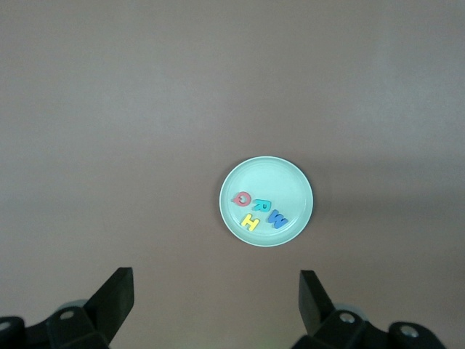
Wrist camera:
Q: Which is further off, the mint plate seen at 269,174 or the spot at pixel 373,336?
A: the mint plate seen at 269,174
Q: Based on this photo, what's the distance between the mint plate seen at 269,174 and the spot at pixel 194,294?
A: 33.9 centimeters
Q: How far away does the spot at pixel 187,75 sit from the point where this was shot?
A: 59.0 centimeters
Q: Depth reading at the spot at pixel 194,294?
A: 67.3 centimeters
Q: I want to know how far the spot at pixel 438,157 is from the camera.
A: 59.4 centimeters
